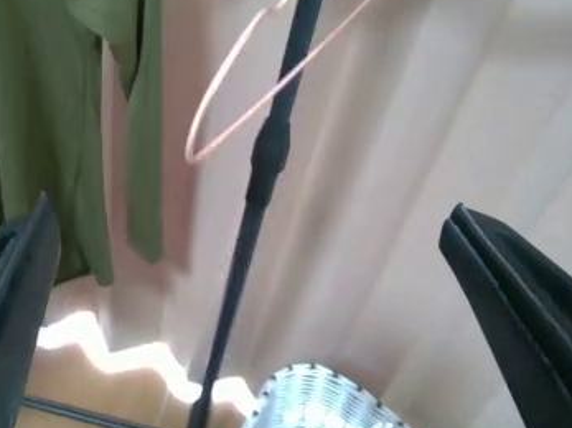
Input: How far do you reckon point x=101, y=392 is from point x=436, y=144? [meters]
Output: 0.752
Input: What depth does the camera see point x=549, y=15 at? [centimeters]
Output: 69.0
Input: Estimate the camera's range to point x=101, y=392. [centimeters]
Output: 99.7
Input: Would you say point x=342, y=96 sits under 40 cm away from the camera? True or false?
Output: False
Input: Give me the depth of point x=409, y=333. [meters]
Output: 1.143
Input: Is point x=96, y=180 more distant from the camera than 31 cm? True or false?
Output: True
